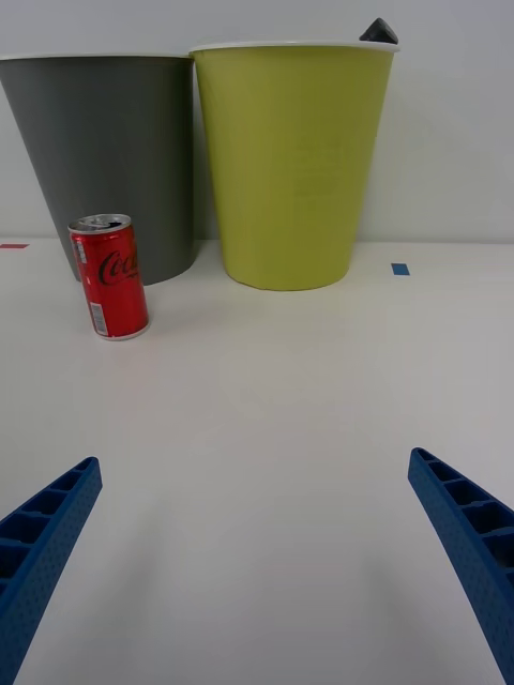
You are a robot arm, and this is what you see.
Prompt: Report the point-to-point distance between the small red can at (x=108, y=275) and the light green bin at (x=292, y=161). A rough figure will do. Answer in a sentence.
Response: They're about 199 millimeters apart.

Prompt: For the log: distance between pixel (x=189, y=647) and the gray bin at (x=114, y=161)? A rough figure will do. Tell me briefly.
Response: Looks like 405 millimeters.

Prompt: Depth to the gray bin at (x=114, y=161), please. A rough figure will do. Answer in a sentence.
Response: Its depth is about 413 millimeters.

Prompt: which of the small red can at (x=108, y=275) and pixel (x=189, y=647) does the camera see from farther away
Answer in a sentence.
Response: The more distant is the small red can at (x=108, y=275).

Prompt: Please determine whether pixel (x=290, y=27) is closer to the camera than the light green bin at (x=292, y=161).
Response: no

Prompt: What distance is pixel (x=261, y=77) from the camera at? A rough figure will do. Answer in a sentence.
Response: I'd estimate 353 millimeters.

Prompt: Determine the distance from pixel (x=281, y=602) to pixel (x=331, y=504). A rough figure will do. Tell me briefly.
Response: Around 61 millimeters, point to point.

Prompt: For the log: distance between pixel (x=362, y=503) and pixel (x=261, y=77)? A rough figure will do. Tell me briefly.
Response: 341 millimeters

